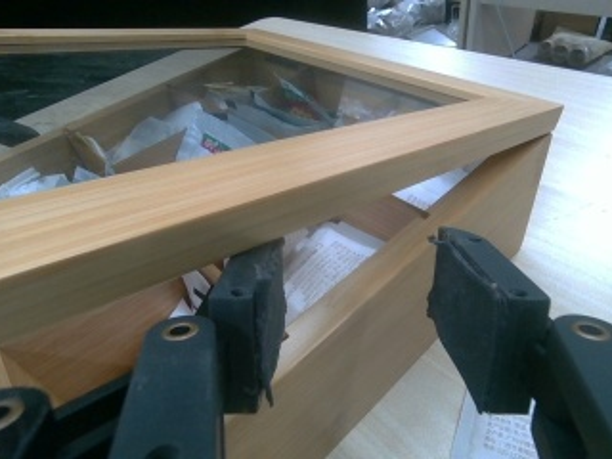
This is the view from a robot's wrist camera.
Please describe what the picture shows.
The picture shows a dark gripper at a wooden box with a partly raised, clear-paned lid, which holds small packets and printed papers and rests on a pale tabletop.
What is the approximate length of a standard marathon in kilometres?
Approximately 42.2 kilometres
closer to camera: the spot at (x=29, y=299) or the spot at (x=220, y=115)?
The spot at (x=29, y=299).
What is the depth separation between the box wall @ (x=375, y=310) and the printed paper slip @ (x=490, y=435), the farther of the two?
27 millimetres.
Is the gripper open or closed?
The gripper is open.
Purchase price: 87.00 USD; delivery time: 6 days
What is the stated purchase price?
87.00 USD
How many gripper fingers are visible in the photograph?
Two gripper fingers are visible.
